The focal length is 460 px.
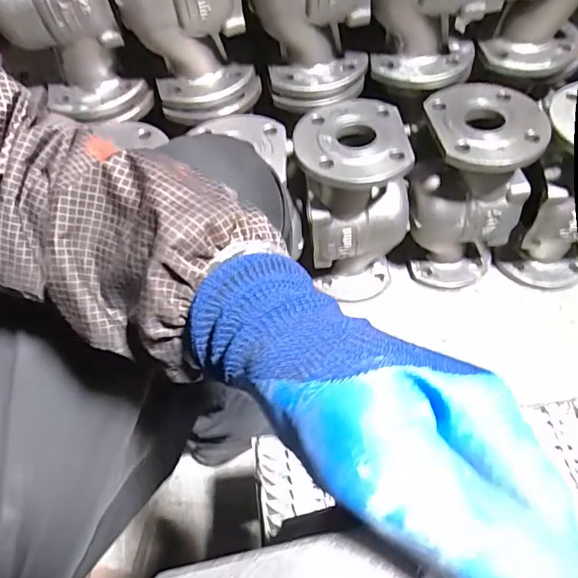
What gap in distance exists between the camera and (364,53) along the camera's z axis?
652 millimetres

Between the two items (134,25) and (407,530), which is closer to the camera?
(407,530)

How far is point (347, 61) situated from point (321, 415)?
629mm

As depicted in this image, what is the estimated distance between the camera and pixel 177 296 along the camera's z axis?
18.6 cm

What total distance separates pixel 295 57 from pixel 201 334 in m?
0.56

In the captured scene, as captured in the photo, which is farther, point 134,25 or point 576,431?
point 134,25

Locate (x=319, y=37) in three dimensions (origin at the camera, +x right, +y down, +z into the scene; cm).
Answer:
(3.8, -32.2, 59.4)

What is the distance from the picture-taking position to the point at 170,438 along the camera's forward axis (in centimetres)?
35.1

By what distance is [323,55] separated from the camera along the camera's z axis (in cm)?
62.2

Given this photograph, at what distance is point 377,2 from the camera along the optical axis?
1.916 feet

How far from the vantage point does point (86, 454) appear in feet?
0.92

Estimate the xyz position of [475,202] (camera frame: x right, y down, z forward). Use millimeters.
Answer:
(256, -118, 637)

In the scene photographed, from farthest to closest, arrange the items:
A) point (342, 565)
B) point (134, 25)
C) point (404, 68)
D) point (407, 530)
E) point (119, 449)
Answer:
point (404, 68), point (134, 25), point (119, 449), point (342, 565), point (407, 530)

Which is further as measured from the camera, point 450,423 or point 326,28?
point 326,28

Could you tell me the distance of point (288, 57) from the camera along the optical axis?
0.63 metres

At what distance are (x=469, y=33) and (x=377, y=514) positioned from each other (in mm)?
742

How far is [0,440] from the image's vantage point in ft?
0.87

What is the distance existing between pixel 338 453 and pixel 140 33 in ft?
1.98

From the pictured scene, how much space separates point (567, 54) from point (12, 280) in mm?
706

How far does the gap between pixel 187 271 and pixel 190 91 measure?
1.752 ft

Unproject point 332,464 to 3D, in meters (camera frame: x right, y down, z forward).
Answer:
(0.012, 0.048, 0.127)

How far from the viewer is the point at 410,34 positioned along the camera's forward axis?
60.6 centimetres

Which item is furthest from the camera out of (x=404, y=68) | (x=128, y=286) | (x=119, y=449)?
(x=404, y=68)
